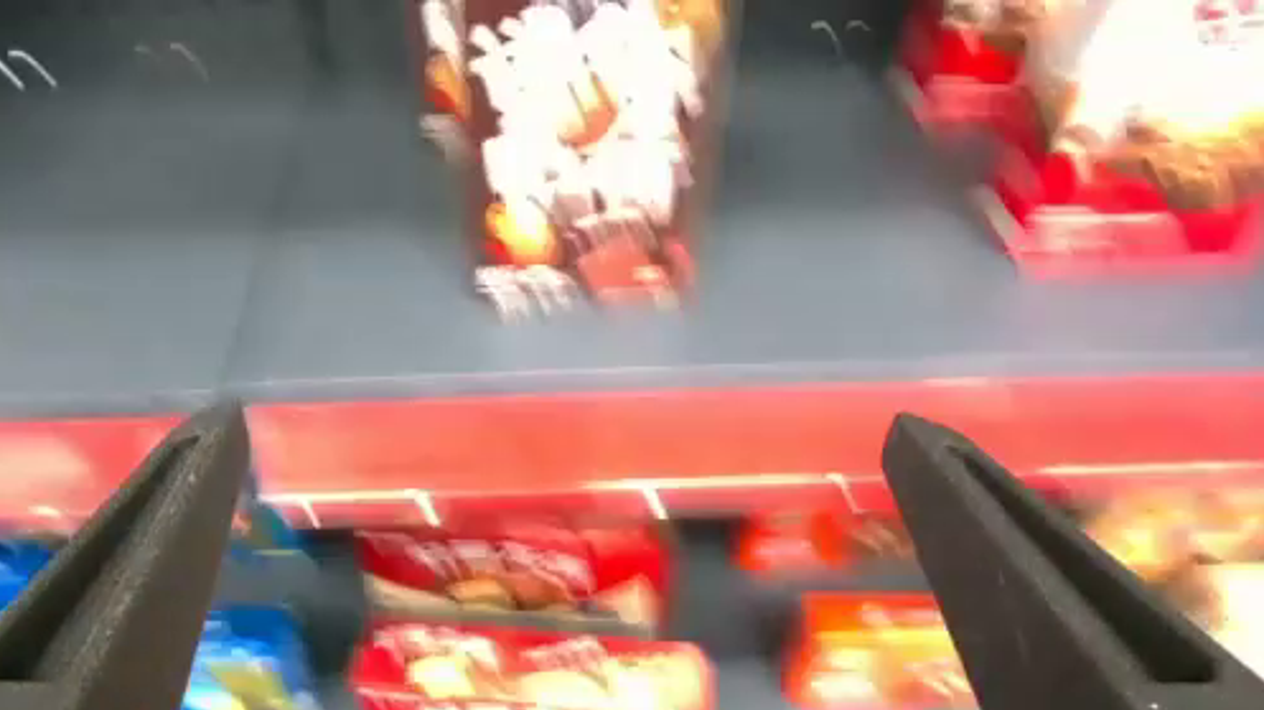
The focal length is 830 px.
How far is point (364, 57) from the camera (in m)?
0.500
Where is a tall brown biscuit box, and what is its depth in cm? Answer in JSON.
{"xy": [593, 72], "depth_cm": 28.4}
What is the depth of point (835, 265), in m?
0.378
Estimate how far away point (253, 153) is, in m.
0.447
